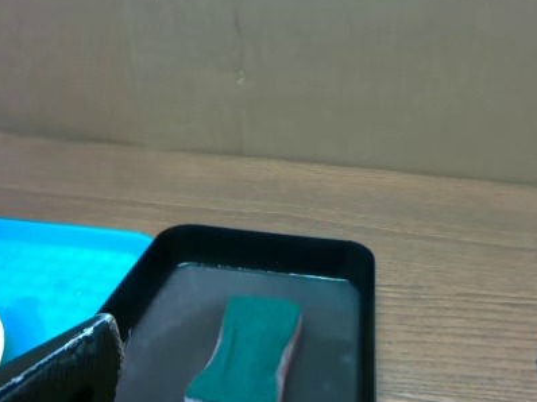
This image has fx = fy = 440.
Q: To reach the green sponge @ x=238, y=382, which vertical direction in the picture must the turquoise tray @ x=42, y=269 travel?
(a) down
(b) up
A: (a) down
Q: In camera terms, the target is the black tray @ x=211, y=247: what left/right, up/down and forward/back move should the turquoise tray @ x=42, y=269 make to get there?
(a) 5.7 inches to the left; 0.7 inches up; 0.5 inches forward
(b) 5.7 inches to the right; 0.7 inches up; 0.5 inches forward
A: (b) 5.7 inches to the right; 0.7 inches up; 0.5 inches forward
Q: Relative to the gripper, is the green sponge @ x=238, y=382 positioned on the left or the right in this image?
(a) left
(b) right
A: (a) left
Q: The black tray @ x=211, y=247 is where the green sponge @ x=238, y=382 needs to go. Does it have to move closer to the camera or farther from the camera?
(a) farther
(b) closer
A: (a) farther
